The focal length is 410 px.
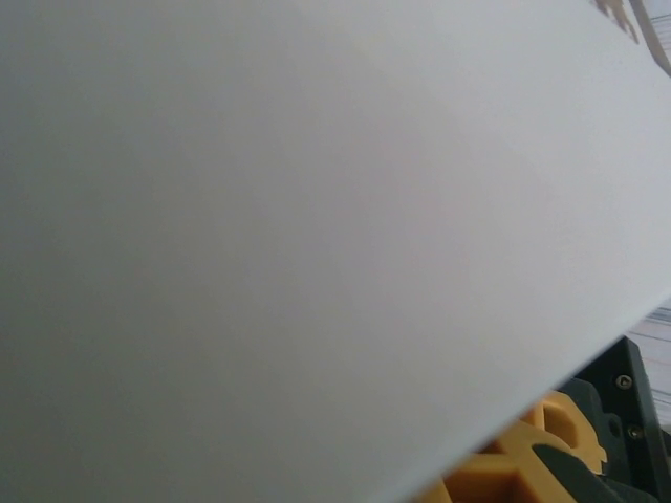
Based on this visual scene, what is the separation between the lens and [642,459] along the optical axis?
0.397 ft

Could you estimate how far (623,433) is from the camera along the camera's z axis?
0.410 feet

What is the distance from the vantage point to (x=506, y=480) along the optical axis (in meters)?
0.054

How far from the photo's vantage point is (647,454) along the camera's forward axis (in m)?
0.121

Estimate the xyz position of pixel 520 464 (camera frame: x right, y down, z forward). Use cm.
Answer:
(2.6, 3.0, 5.6)

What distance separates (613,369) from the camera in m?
0.134

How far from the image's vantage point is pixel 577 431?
11.2cm

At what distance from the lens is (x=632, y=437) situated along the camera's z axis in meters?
0.125

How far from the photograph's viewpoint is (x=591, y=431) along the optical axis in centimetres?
11.5

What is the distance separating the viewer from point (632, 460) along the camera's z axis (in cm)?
12.2
